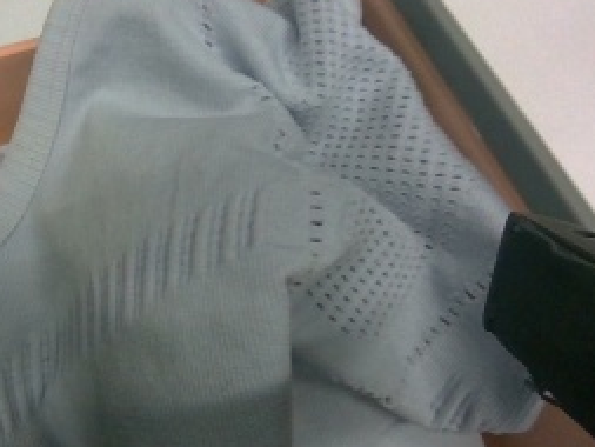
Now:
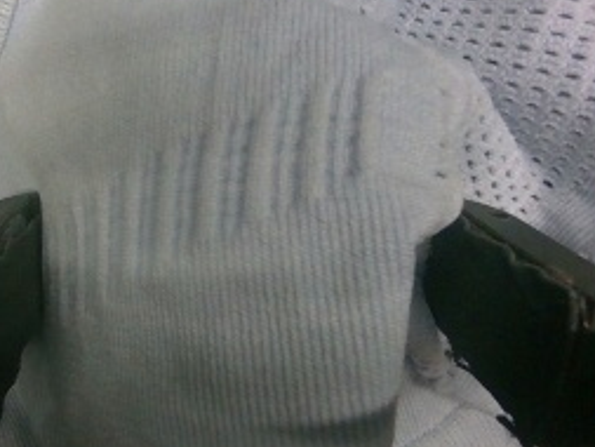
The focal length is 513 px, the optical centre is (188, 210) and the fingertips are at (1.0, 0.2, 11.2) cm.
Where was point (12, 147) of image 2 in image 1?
[50, 240]
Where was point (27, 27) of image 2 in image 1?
[59, 161]
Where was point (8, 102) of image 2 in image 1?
[46, 211]
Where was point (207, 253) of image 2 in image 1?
[172, 296]
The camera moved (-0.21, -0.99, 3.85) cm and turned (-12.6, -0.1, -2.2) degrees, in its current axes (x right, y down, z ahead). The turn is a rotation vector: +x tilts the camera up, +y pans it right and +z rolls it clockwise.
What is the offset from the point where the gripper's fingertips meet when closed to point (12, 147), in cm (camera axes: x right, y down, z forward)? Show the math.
In image 1: (50, 240)
Lens distortion: small
With the camera's turn undone = (50, 240) rotated by (12.6, 0.1, 2.2) degrees = (50, 121)
Shift in x = 50 - 12 = 38 px
Pixels from centre = 50 - 188 = -138 px
Depth = (focal length * move right - pixels from centre * move ahead) / shift = (513 * (-0.21) - (-138) * 3.85) / 38 = (-107.73 - (-531.3)) / 38 = 423.57 / 38 = 11.1 cm
Right of the camera = (x - centre x) * depth / focal length = (12 - 188) * 11.1 / 513 = -3.8 cm
Down from the camera = (y - centre y) * depth / focal length = (147 - 210) * 11.1 / 513 = -1.4 cm
From the fingertips = (right, down, depth) - fingertips = (-3.8, -1.4, 11.1) - (1.0, 0.2, 11.2) = (-4.8, -1.6, -0.1) cm
Is that point where the fingertips would close? maybe
